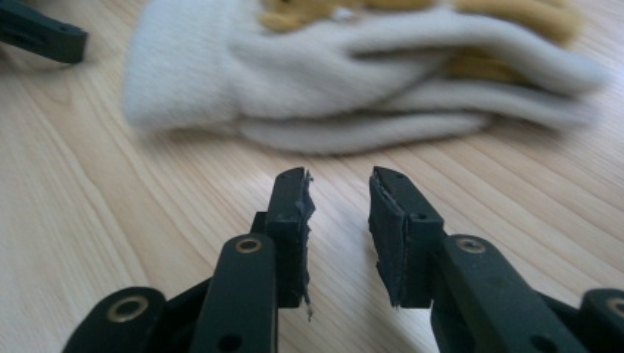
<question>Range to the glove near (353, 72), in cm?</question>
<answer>12.3 cm, roughly.</answer>
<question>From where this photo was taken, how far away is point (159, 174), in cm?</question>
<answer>Estimated at 14.8 cm.</answer>
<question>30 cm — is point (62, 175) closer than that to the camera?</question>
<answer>Yes.</answer>
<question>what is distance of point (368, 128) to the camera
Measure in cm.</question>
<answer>Its depth is about 13.5 cm.</answer>
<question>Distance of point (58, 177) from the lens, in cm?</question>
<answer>The depth is 15.3 cm.</answer>
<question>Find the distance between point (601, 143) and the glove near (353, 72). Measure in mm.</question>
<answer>About 106 mm.</answer>
